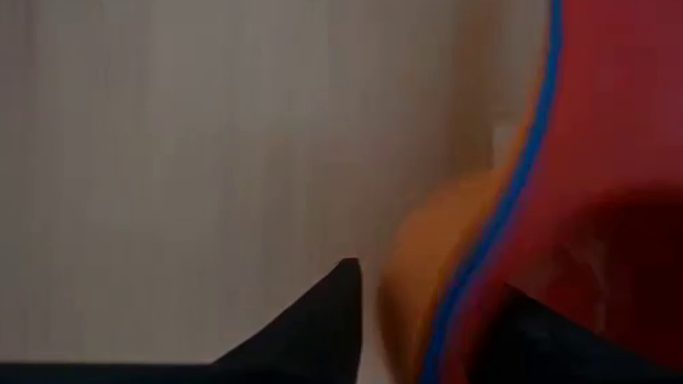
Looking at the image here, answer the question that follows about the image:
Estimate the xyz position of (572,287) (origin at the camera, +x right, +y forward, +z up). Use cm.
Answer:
(6.0, 11.0, -2.5)

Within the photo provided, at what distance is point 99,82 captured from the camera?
0.352 ft

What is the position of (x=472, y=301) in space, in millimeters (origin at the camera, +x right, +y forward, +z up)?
(26, 84, -21)

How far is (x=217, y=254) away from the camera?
111 millimetres

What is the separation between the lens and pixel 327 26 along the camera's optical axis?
11.4 cm

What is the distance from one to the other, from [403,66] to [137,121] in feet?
0.217

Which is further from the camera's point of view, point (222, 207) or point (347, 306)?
point (222, 207)

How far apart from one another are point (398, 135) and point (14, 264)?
0.094 m

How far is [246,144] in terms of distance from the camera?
112 millimetres

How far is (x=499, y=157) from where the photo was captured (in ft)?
0.393

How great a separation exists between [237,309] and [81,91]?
0.062 meters

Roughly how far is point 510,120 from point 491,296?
5.8 cm

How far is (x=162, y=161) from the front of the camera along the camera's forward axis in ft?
0.357

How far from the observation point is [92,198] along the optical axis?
0.107m

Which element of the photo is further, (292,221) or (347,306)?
(292,221)

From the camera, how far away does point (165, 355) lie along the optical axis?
4.26 inches
